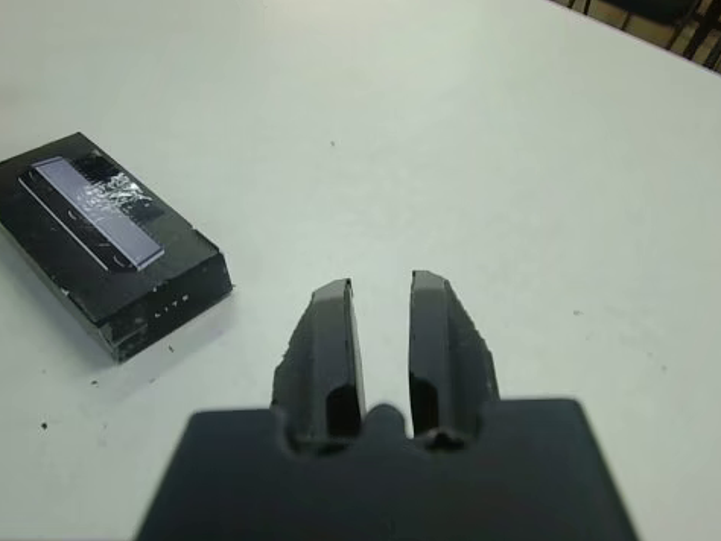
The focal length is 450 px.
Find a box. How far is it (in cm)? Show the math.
Location: (127, 263)
Edge pixels: (46, 280), (149, 190)
Size in pixels = √((149 − 46)² + (280 − 190)²) = 137 px
True size ≈ 6.0 cm
Distance = focal length × true size ÷ size in pixels = 450 × 6.0 ÷ 137 = 19.7 cm
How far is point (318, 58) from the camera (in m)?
0.38
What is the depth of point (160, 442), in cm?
16.3
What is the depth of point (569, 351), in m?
0.22
